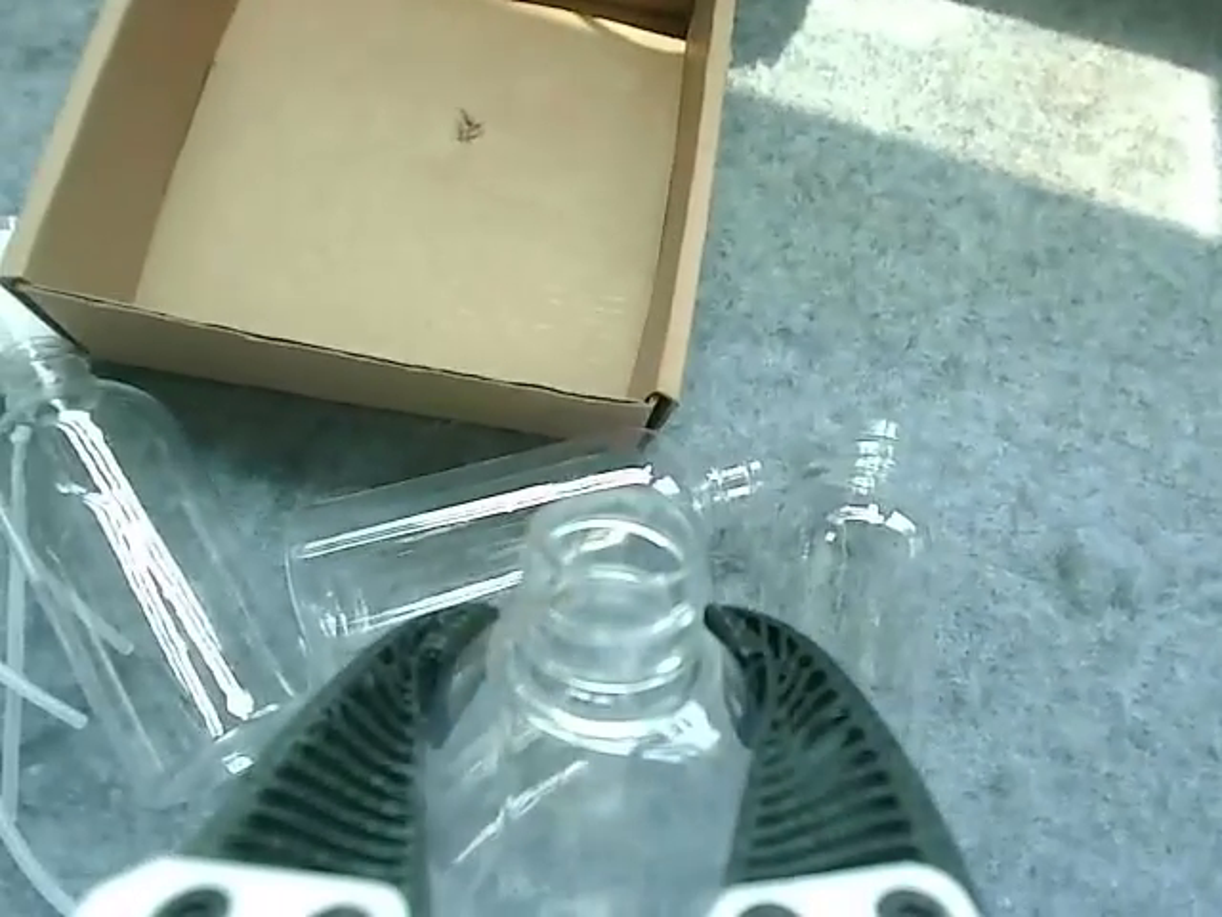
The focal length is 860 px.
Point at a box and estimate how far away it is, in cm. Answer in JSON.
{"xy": [405, 205], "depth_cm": 24.9}
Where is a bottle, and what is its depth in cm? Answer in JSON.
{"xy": [384, 554], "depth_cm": 22.1}
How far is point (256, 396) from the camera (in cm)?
23.0
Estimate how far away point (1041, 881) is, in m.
0.215
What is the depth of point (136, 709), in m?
0.204
